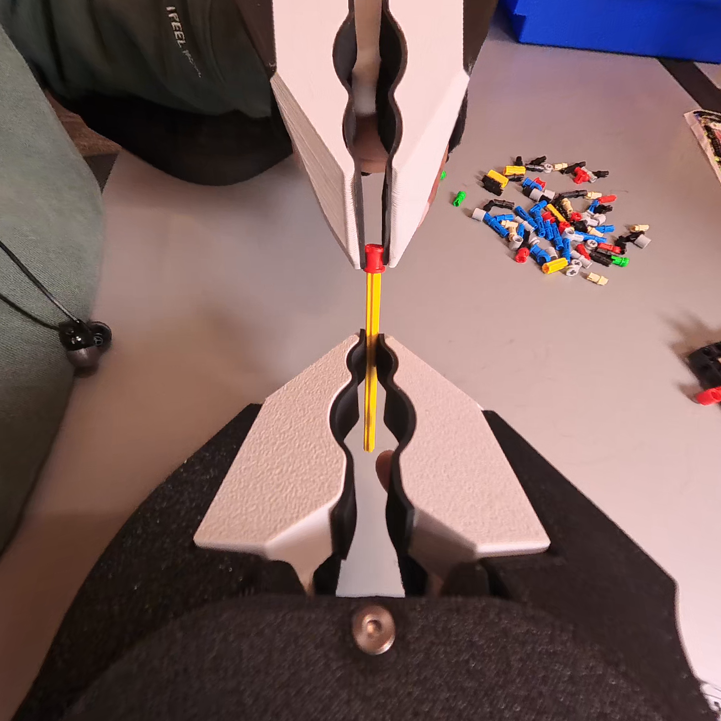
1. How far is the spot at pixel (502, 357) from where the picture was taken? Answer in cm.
Around 21.6 centimetres.
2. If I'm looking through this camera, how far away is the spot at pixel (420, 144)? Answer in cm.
Around 11.2 centimetres.
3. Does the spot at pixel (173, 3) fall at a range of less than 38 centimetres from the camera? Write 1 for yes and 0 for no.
1
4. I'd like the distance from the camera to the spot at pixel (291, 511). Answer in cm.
Around 6.9 centimetres.
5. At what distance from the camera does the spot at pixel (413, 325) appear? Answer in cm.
Around 22.4 centimetres.
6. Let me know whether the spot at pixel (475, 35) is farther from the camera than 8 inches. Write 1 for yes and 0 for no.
0
